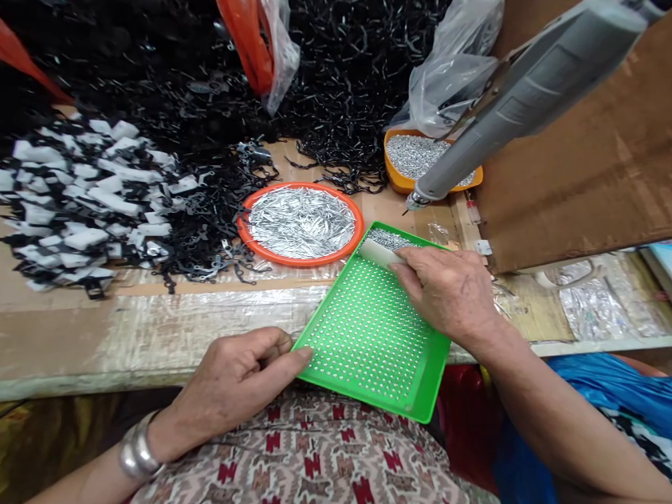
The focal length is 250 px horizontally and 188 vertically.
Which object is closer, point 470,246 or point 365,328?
point 365,328

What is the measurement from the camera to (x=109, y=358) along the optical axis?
0.806ft

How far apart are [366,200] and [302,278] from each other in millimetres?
188

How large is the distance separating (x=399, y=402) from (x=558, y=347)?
10.39 inches

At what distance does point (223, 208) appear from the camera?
311 mm

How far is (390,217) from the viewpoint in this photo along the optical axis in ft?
1.234

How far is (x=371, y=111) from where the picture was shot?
1.315 ft

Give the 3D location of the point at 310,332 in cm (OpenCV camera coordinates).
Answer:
(-2.7, 11.2, 25.6)

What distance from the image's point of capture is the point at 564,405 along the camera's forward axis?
196 mm

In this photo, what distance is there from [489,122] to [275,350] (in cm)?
29.5

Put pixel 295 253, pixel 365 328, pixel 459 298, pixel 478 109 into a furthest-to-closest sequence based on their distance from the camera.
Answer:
pixel 295 253
pixel 365 328
pixel 459 298
pixel 478 109

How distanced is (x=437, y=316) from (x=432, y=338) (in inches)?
3.58

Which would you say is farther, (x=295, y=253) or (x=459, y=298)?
(x=295, y=253)

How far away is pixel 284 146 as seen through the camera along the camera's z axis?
40.5cm

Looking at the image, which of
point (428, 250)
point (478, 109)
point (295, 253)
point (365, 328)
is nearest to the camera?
point (478, 109)

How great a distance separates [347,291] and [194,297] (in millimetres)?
172

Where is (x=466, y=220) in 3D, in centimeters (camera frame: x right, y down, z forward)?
(20.3, -6.4, 38.5)

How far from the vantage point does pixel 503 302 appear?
0.354 metres

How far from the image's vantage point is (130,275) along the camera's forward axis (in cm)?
28.5

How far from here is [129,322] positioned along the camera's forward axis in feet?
0.866

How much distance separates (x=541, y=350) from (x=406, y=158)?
1.317 ft

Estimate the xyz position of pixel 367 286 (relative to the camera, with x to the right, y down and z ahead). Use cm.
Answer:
(3.8, 5.6, 30.1)

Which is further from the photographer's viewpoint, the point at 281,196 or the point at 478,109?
the point at 281,196
